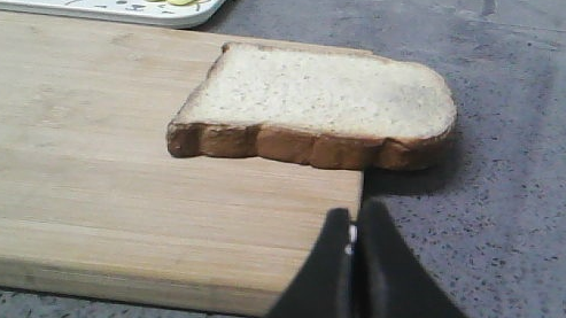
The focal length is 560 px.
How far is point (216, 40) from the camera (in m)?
0.405
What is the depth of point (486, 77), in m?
0.431
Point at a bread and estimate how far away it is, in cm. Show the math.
Position in the image: (322, 101)
Edge pixels: (189, 96), (456, 118)
Apparent size = √((456 − 189)² + (118 − 96)²) = 268 px
Physical size ≈ 13.6 cm
Distance from the camera = focal length × physical size ÷ apparent size = 560 × 13.6 ÷ 268 = 28.4 cm
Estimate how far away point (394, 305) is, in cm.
7.6
